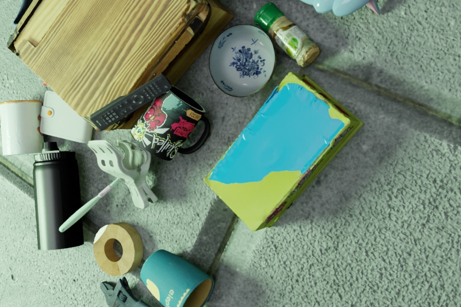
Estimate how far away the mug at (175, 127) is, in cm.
88.7
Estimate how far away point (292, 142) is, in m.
0.772
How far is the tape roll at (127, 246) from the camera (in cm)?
99.0
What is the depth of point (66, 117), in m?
1.032
